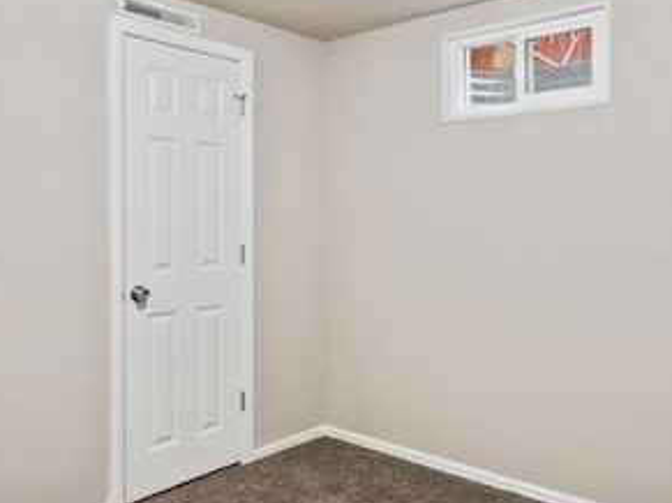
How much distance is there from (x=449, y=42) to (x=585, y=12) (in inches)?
30.3

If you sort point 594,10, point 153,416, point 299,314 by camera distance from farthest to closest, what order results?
point 299,314 > point 153,416 > point 594,10

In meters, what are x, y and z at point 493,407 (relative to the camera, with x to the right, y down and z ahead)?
(0.83, 0.80, 3.27)

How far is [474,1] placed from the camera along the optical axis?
3157 mm

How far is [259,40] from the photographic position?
362 cm

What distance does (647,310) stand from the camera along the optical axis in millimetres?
2667

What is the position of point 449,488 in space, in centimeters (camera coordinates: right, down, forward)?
(59, 119, 325)

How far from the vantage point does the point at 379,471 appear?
3482 mm

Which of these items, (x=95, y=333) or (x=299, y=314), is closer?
(x=95, y=333)

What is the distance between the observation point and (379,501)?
3.11m

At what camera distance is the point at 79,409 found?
300cm

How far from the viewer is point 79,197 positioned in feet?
9.61

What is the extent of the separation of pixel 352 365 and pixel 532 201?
1585 mm

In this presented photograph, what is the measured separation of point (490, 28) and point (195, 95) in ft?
5.20

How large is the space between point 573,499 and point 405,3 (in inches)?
103

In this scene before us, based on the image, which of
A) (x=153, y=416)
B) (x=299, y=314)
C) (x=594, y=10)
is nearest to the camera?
(x=594, y=10)

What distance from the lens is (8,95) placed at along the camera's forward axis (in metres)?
2.69

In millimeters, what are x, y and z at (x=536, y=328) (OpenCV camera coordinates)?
(1009, 373, 3060)

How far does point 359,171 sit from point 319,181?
12.5 inches

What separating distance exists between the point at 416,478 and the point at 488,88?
2106 mm

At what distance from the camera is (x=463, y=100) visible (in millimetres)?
3341

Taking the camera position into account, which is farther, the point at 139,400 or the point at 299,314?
the point at 299,314

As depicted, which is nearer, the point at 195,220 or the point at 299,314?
the point at 195,220
